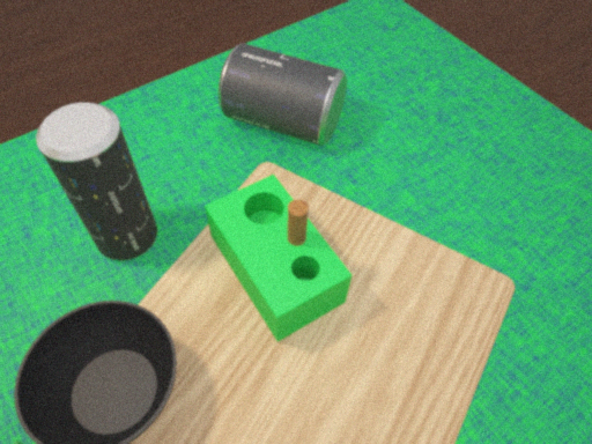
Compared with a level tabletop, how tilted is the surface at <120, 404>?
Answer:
0 deg
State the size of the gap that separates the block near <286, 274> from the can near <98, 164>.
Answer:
4.6 cm
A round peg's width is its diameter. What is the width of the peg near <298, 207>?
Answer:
1.5 cm
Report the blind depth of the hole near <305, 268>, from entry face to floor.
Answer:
3.6 cm
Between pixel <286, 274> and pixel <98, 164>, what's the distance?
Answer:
14.9 cm
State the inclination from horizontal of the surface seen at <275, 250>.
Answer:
0 deg
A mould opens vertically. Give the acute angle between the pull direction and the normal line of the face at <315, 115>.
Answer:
62 deg
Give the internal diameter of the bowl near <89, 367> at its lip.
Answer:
9.7 cm
